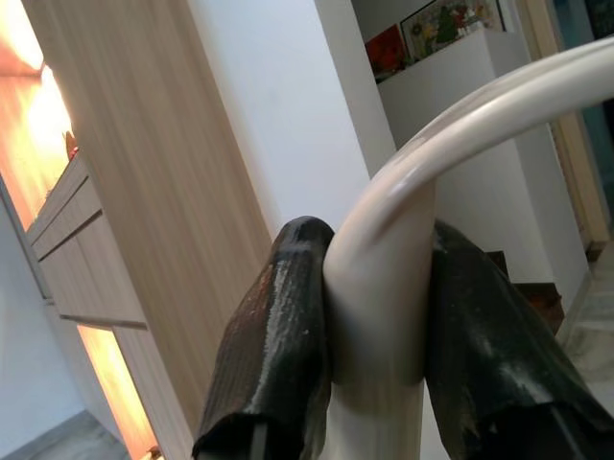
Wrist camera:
What's the camera's distance to the spot at pixel [387, 425]? Use mm. Answer in JSON.
Answer: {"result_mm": 79}
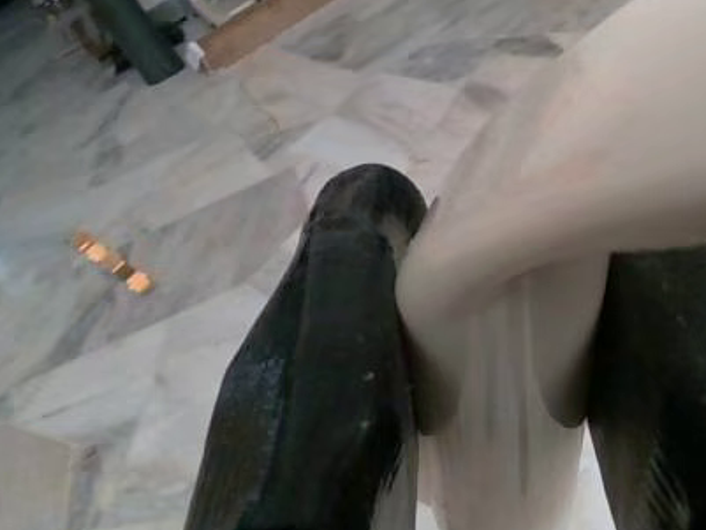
What's the camera's distance to the spot at pixel [622, 178]? Use mm. Answer in JSON.
Answer: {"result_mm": 74}
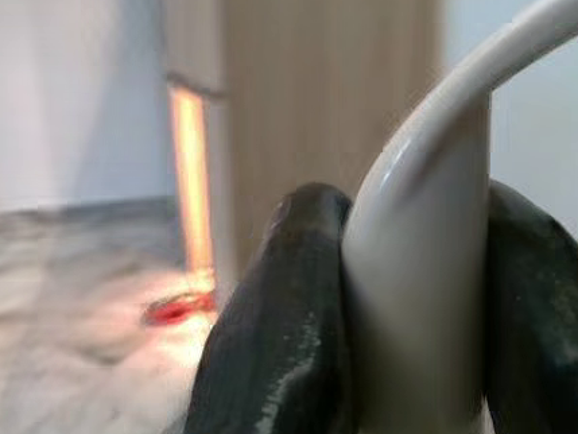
What's the camera's distance to the spot at pixel [476, 99]? Use mm. Answer in JSON.
Answer: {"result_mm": 61}
